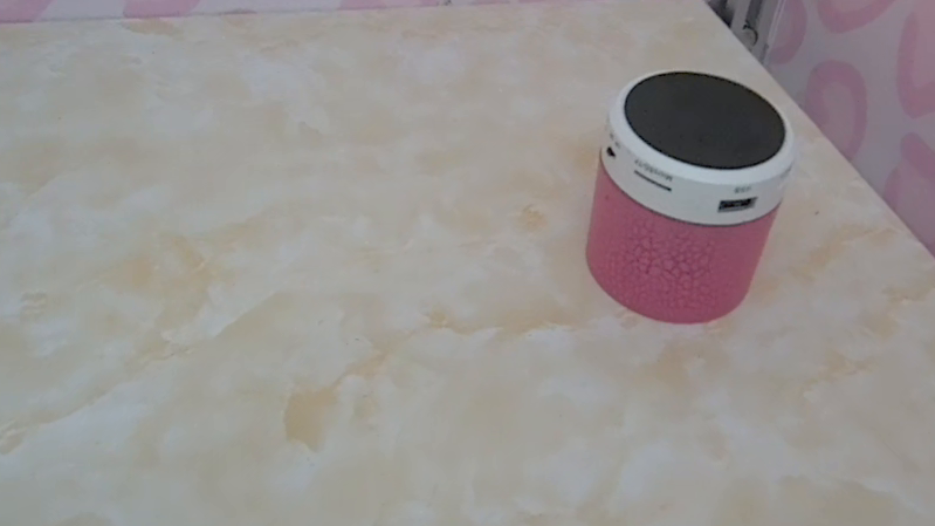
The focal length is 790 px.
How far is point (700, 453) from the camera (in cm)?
23.2
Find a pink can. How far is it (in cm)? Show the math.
Location: (696, 158)
Edges: (595, 180), (773, 214)
Apparent span = √((773 − 595)² + (214 − 180)²) = 181 px
Real span ≈ 5.7 cm
Depth = focal length × real span / apparent span = 790 × 5.7 / 181 = 24.9 cm
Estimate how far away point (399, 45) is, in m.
0.38
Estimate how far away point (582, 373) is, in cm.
25.0
